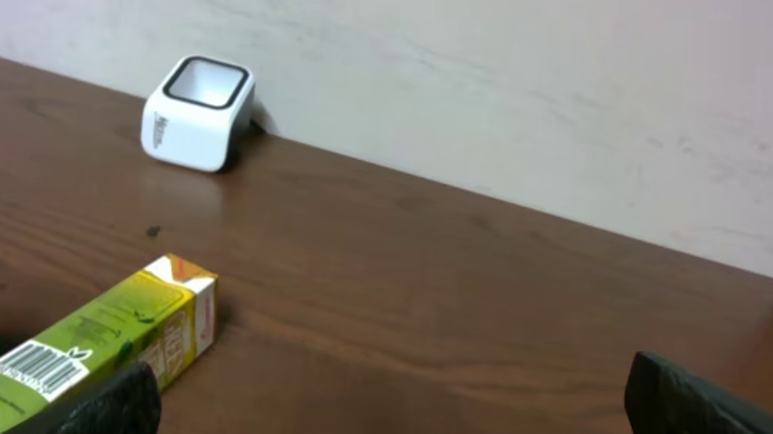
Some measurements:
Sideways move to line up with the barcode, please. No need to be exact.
Left 15 centimeters
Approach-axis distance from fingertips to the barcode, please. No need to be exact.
About 8 centimeters
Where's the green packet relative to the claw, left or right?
Left
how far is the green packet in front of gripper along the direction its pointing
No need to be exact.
About 12 centimeters
